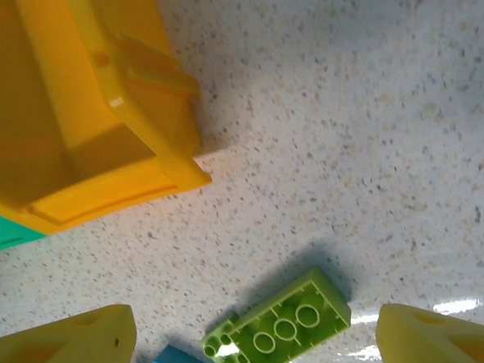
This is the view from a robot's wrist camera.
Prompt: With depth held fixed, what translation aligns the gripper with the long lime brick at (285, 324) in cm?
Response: right by 1.8 / down by 7.1

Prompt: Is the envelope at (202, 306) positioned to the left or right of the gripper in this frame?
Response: not in frame

